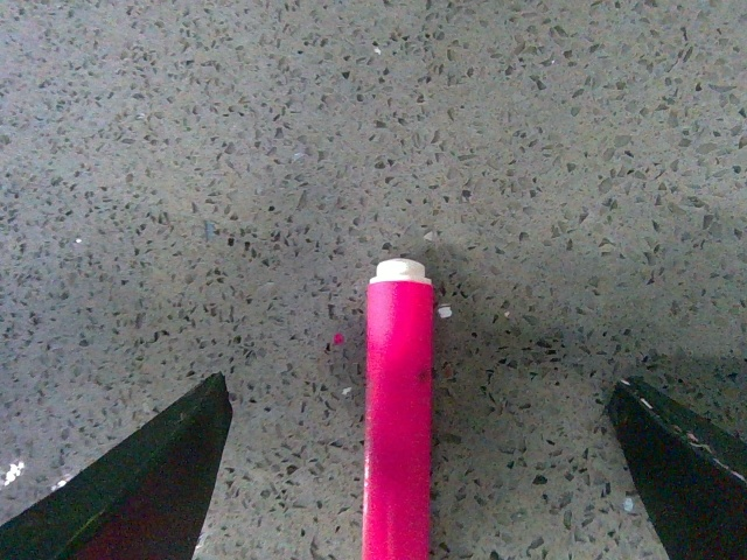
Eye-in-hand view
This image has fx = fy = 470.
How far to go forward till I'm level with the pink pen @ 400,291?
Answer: 13 mm
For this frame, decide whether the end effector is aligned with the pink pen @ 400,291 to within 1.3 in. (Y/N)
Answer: Y
